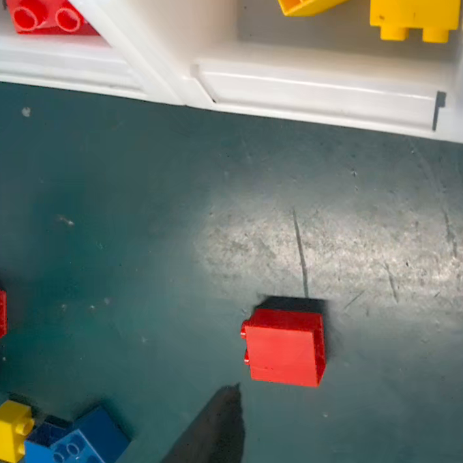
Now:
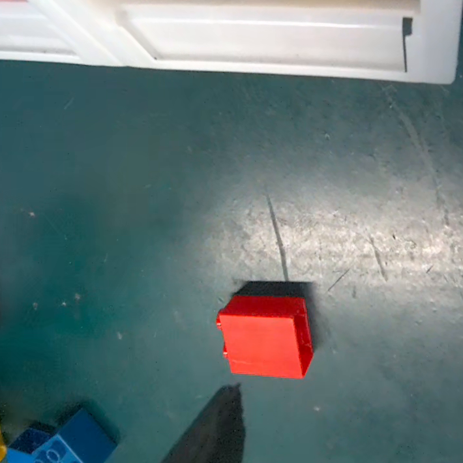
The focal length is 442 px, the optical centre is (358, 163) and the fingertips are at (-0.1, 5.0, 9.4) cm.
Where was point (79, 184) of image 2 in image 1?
[119, 199]
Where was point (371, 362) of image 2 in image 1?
[379, 374]
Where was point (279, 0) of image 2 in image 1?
[328, 64]
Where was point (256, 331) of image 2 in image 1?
[278, 342]
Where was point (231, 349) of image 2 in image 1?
[253, 357]
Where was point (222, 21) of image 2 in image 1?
[281, 80]
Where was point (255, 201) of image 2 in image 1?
[283, 225]
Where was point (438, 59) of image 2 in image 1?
out of view
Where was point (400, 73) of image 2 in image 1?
[428, 131]
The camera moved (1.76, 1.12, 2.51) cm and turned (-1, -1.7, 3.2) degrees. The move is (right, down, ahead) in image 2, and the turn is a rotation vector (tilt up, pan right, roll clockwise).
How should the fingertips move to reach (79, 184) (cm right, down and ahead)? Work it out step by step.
In image 1: (119, 199)
Lens distortion: small
With the camera's turn undone = (119, 199) rotated by (1, 1.7, -3.2) degrees = (138, 203)
Parallax in x = 138 - 79 = 59 px
Pixels from centre = 138 - 358 = -220 px
Depth = (focal length · move right - pixels from centre · move ahead) / parallax = (442 · 1.76 - (-220) · 2.51) / 59 = (777.92 - (-552.2)) / 59 = 1330.12 / 59 = 22.5 cm
Right of the camera = (x - centre x) · depth / focal length = (79 - 358) · 22.5 / 442 = -14.2 cm
Down from the camera = (y - centre y) · depth / focal length = (184 - 163) · 22.5 / 442 = 1.1 cm
From the fingertips = (right, down, depth) - fingertips = (-14.2, 1.1, 22.5) - (-0.1, 5.0, 9.4) = (-14.1, -3.9, 13.1) cm
Between the fingers? no
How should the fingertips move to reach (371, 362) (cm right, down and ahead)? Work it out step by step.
In image 1: (379, 374)
Lens distortion: small
With the camera's turn undone = (379, 374) rotated by (1, 1.7, -3.2) degrees = (403, 363)
Parallax in x = 403 - 371 = 32 px
Pixels from centre = 403 - 358 = 45 px
Depth = (focal length · move right - pixels from centre · move ahead) / parallax = (442 · 1.76 - 45 · 2.51) / 32 = (777.92 - 112.95) / 32 = 664.97 / 32 = 20.8 cm
Right of the camera ≈ 0.6 cm
Down from the camera ≈ 8.8 cm
From the fingertips = (right, down, depth) - fingertips = (0.6, 8.8, 20.8) - (-0.1, 5.0, 9.4) = (0.7, 3.8, 11.4) cm
Between the fingers? no
